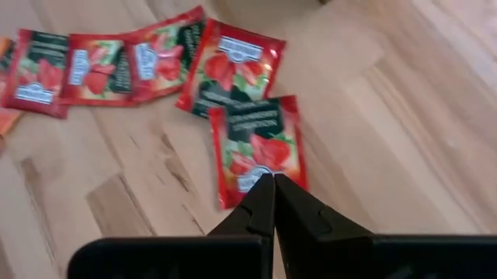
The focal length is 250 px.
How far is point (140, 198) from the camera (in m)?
0.199
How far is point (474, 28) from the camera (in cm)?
17.2
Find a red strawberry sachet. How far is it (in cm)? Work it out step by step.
Pixel: (32, 92)
Opposite edges: (33, 111), (49, 33)
Size in the image = √((49 − 33)² + (111 − 33)²) = 80 px
Actual size ≈ 7.4 cm
Depth = focal length × actual size ÷ size in the image = 250 × 7.4 ÷ 80 = 23.1 cm
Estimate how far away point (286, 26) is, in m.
0.197
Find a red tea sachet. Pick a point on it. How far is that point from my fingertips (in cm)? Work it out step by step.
Where the fingertips would meet: pixel (277, 182), depth ≈ 10.9 cm
Red tea sachet: pixel (256, 126), depth ≈ 18.4 cm
Forward = object depth − fingertip depth = 18.4 − 10.9 = 7.5 cm
Right of the fingertips ≈ -0.8 cm
Down from the fingertips ≈ -2.8 cm
Distance = √(forward² + right² + down²) = √(7.5² + (-0.8)² + (-2.8)²) = 8.0 cm
